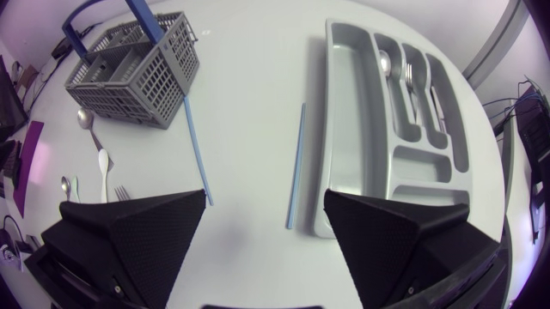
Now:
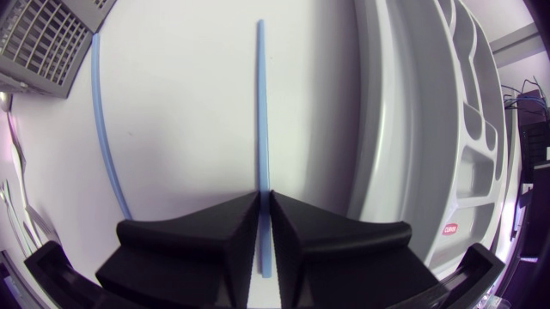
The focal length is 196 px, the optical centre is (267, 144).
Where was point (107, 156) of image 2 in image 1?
[200, 161]
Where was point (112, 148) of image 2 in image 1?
[203, 157]
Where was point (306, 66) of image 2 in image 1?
[301, 121]
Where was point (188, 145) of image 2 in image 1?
[247, 156]
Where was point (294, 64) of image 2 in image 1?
[295, 120]
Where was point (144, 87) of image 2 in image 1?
[224, 130]
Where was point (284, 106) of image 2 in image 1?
[291, 140]
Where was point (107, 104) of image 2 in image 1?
[201, 136]
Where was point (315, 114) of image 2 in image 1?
[306, 142]
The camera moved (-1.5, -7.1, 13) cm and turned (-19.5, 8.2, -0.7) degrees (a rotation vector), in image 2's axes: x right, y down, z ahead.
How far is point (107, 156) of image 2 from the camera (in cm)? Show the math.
Same point in image 1: (200, 161)
Lens distortion: too large to triangulate
Depth by eye ~ 10.3 cm
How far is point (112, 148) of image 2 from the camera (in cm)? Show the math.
Same point in image 1: (203, 157)
Lens distortion: too large to triangulate
Depth by eye ~ 10.4 cm
